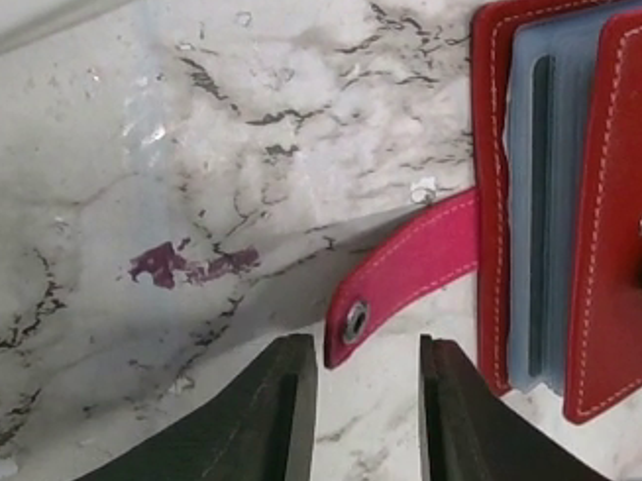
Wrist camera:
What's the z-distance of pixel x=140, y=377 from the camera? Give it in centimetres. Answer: The depth is 15.1 centimetres.
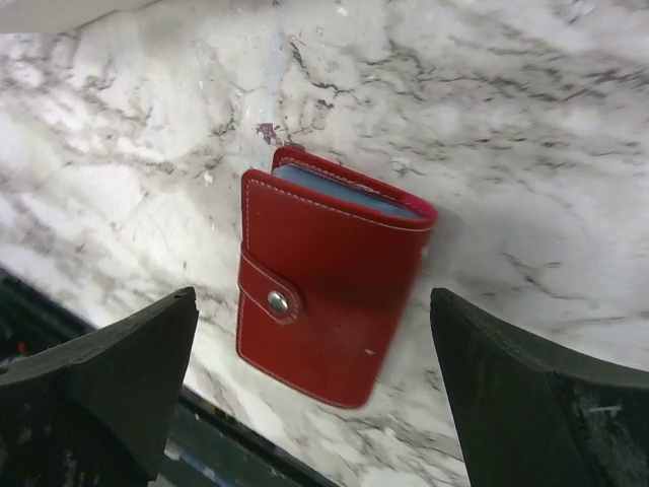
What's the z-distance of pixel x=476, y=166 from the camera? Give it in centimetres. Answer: The depth is 13.9 centimetres.
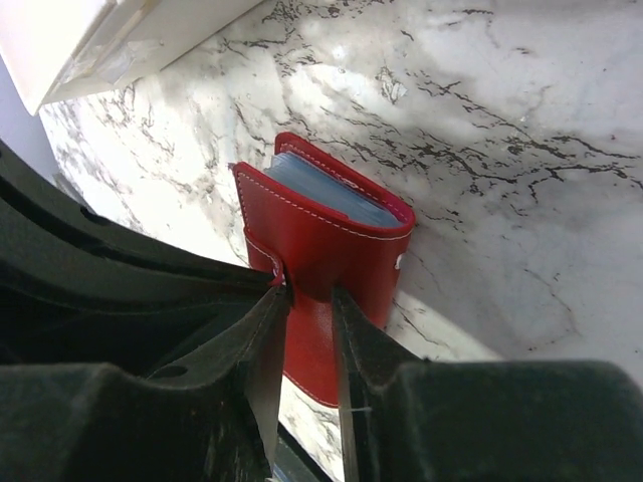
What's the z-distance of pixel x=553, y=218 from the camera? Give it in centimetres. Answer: The depth is 10.2 centimetres.
